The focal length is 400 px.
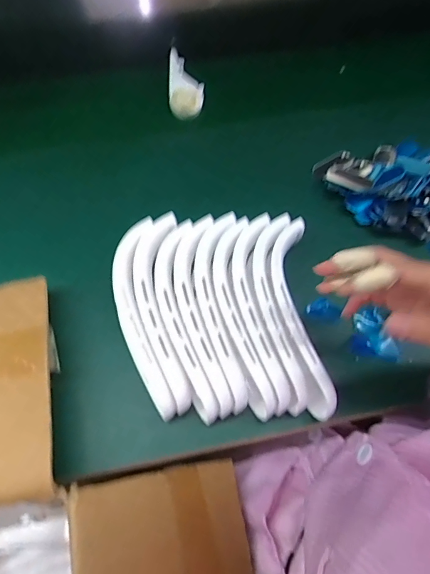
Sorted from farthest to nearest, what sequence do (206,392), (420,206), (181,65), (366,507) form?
(181,65)
(420,206)
(206,392)
(366,507)

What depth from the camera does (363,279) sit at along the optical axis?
0.280 meters

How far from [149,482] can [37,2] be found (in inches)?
48.42

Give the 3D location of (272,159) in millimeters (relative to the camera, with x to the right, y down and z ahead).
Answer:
(88, -197, 616)

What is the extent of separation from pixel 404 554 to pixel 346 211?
343 millimetres

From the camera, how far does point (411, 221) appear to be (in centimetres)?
46.9

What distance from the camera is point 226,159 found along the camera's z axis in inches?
23.45

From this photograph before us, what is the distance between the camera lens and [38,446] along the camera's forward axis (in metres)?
0.339

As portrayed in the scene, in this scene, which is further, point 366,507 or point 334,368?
point 334,368

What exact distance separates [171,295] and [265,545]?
30.0 cm

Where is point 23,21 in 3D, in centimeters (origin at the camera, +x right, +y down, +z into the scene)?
(-54.3, -75.0, 113.1)

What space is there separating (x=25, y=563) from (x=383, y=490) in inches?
17.18

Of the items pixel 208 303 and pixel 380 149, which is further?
pixel 380 149

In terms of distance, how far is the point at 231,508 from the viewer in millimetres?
444

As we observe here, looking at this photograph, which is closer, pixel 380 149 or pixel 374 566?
pixel 374 566

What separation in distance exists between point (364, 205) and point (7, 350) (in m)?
0.416

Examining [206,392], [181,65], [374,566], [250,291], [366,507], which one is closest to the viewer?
[374,566]

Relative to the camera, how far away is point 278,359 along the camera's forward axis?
36.7 centimetres

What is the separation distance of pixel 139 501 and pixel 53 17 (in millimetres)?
1239

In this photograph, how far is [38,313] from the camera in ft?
1.267

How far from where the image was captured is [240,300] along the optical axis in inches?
15.35

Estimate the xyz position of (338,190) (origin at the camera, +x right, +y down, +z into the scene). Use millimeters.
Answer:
(148, -115, 479)

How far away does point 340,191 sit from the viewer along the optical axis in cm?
48.0
